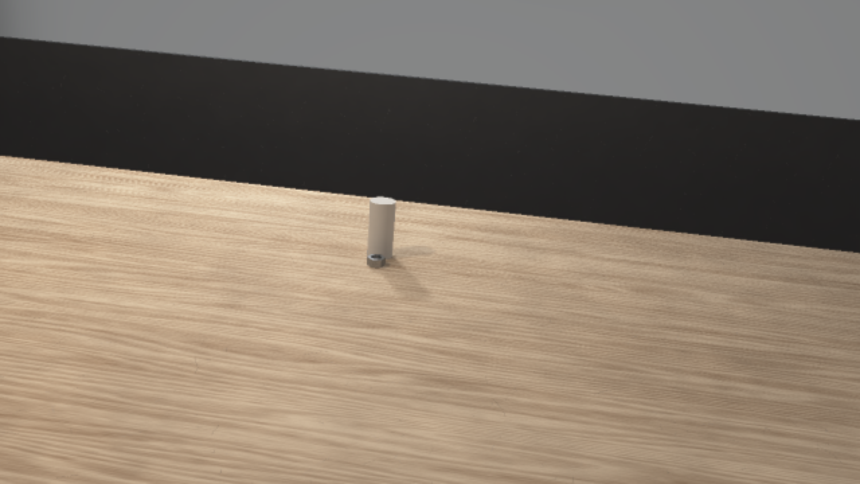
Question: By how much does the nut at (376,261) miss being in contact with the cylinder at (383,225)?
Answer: 0.007 m

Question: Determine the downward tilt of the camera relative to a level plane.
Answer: 19 deg

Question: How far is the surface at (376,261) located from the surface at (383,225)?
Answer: 0.038 m

